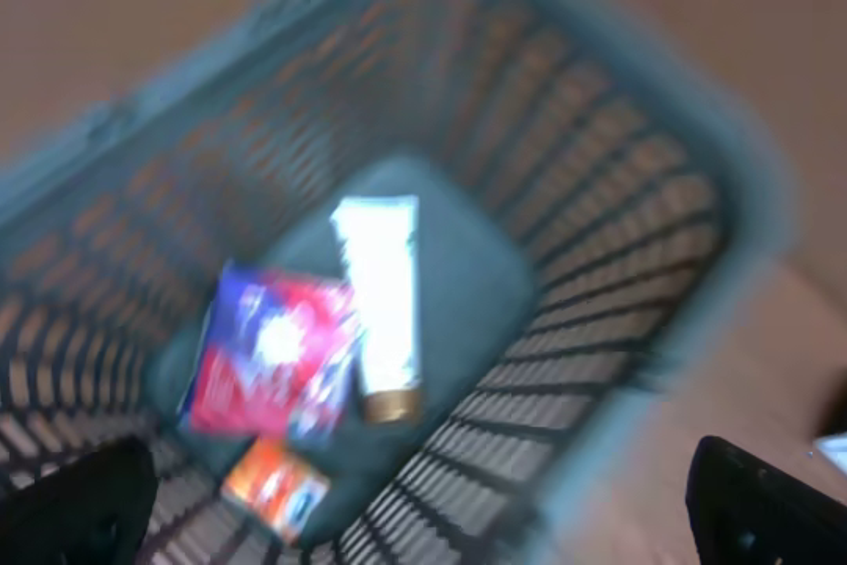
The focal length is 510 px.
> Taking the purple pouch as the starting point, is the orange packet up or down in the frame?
down
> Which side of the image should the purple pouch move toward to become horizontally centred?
right
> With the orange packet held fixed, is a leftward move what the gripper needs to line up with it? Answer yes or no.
Yes.
